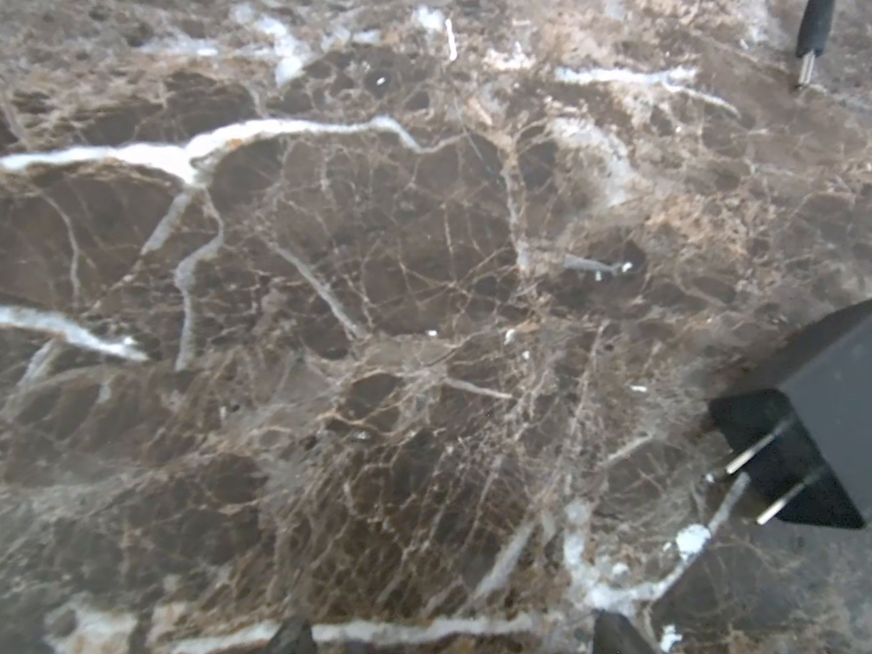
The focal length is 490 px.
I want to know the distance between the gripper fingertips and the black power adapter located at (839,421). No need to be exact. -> ~0.10m
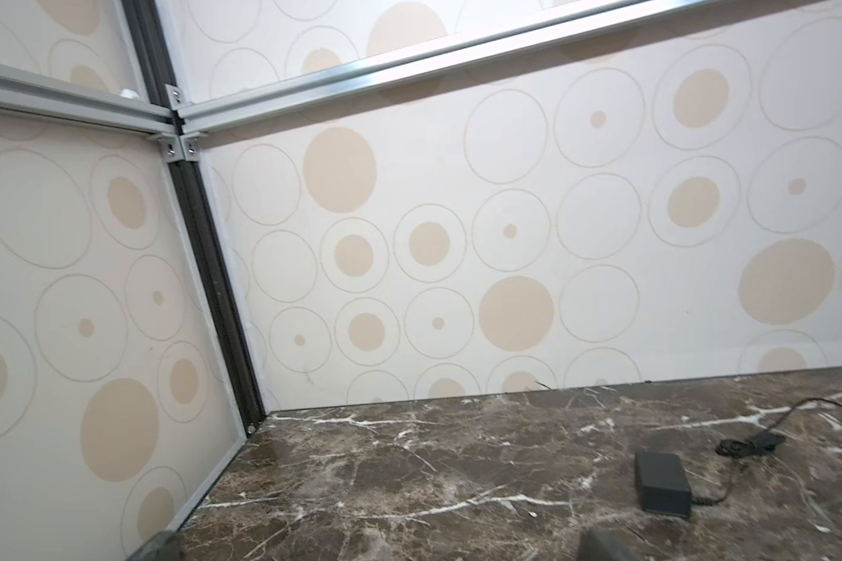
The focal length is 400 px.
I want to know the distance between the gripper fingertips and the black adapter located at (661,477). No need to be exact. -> ~0.35m
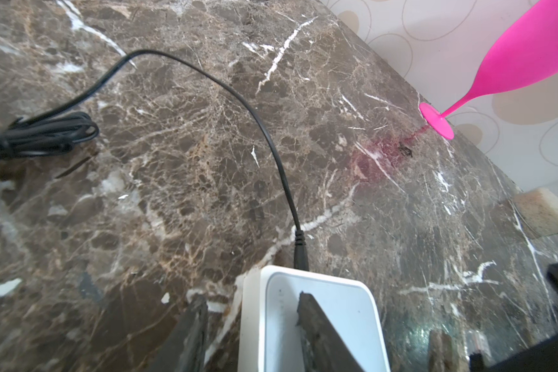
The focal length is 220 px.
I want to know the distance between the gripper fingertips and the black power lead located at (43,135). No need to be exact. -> ~0.12m
